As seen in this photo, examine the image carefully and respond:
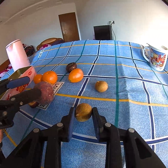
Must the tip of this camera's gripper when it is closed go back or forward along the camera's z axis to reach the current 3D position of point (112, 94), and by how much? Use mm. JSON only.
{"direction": "forward", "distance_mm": 29}

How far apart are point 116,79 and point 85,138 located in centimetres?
15.6

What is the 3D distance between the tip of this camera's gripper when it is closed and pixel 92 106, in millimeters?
22

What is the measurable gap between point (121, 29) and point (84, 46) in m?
1.29

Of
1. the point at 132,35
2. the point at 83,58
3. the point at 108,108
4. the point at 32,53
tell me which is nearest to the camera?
the point at 108,108

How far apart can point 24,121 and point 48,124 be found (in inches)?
2.69

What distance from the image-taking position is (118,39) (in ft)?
4.27

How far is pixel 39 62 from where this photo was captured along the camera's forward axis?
0.41 metres

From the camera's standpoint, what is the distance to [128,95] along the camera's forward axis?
14.4 centimetres

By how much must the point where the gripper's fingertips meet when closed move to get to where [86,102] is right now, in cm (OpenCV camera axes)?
(0.6, -0.9, 2.4)

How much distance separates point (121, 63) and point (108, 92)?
0.490 feet

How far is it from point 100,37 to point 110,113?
1.94 meters

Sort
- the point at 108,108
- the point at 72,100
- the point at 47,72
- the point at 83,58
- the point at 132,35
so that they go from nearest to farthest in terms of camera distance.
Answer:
1. the point at 108,108
2. the point at 72,100
3. the point at 47,72
4. the point at 83,58
5. the point at 132,35

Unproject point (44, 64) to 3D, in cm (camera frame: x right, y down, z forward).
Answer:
(-20.1, -10.1, 36.1)

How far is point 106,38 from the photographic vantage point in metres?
1.40

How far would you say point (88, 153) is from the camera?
7.6 centimetres

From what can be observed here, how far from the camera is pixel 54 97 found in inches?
6.77

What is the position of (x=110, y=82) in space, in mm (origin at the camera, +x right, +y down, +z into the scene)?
(66, -5, 187)

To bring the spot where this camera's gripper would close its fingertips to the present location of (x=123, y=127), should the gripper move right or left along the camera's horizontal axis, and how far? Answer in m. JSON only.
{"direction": "right", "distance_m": 0.061}

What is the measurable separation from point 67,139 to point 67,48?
42.6cm

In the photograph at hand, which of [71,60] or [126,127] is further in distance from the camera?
[71,60]

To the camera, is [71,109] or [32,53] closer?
[71,109]

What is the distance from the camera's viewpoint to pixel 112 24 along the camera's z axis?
1.23m

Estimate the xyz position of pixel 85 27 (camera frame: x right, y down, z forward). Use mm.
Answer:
(70, -2389, 2736)

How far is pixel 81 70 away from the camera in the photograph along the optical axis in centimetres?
19.9

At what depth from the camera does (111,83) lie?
0.599ft
